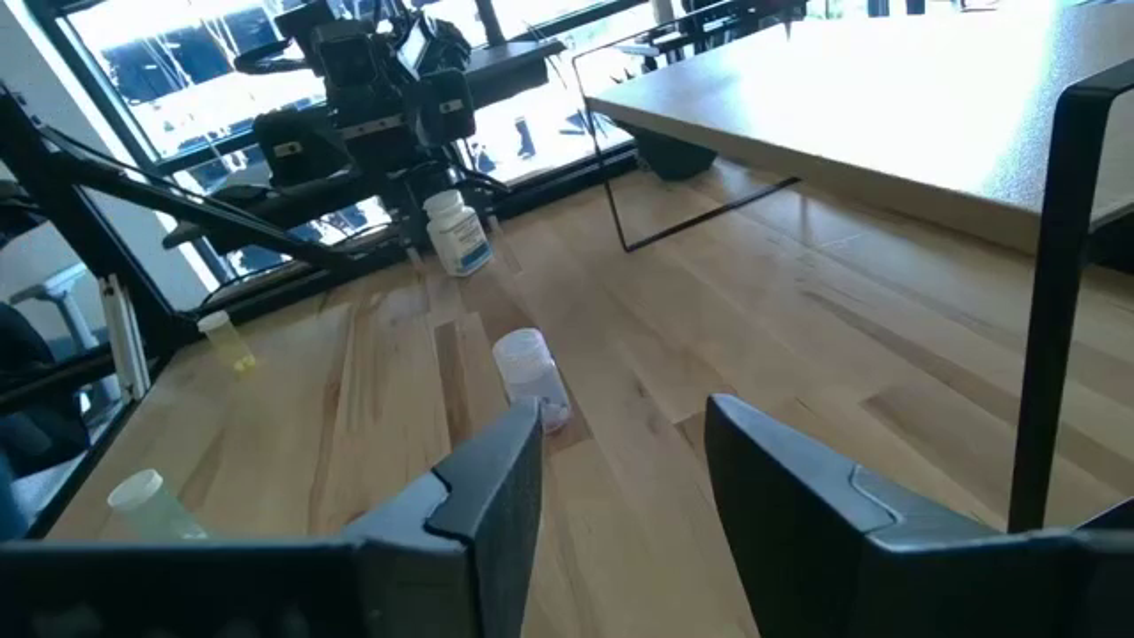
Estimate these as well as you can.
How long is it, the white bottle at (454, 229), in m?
It comes to about 0.088m.
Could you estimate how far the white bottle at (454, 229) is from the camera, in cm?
Its depth is about 58.4cm.
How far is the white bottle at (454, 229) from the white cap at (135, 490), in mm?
Estimated: 344mm.
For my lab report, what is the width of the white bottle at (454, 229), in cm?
Best guess: 5.3cm.
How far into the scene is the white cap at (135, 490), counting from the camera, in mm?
Close to 329mm.
